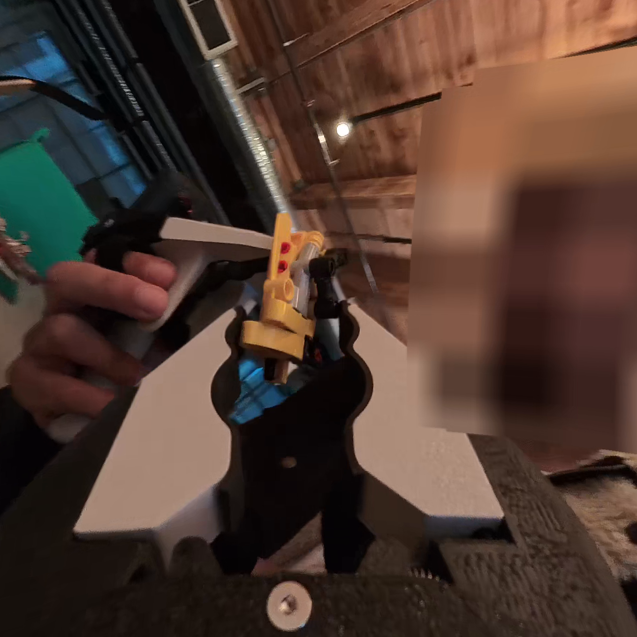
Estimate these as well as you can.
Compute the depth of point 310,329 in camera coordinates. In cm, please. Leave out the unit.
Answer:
14.0
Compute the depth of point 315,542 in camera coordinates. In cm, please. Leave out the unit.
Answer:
30.2
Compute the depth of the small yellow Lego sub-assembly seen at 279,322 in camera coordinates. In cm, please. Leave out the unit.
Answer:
12.4
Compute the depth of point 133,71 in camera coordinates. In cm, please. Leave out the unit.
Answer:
492.1
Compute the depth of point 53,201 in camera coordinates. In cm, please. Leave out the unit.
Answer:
118.2
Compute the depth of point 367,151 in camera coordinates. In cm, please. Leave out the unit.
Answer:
368.1
